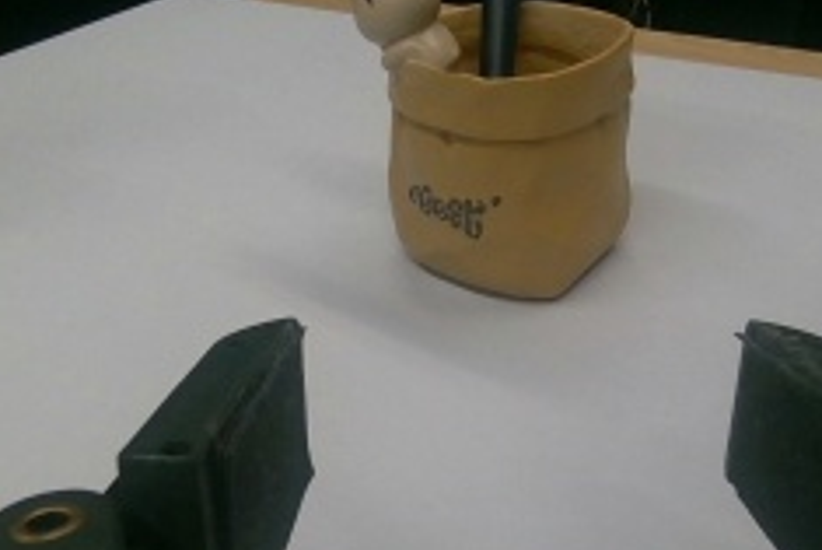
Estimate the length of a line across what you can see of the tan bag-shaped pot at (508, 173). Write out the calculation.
Real span ≈ 7.4 cm
Opposite edges: (394, 145), (624, 151)
Apparent span = √((624 - 394)² + (151 - 145)²) = 230 px
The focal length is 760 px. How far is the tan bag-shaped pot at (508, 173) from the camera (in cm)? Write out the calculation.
Distance from the camera = focal length · real span / apparent span = 760 · 7.4 / 230 = 24.5 cm
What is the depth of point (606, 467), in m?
0.198
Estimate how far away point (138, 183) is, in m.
0.363
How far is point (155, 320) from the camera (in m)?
0.271
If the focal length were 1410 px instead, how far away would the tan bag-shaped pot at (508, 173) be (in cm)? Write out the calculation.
Distance from the camera = focal length · real span / apparent span = 1410 · 7.4 / 230 = 45.4 cm
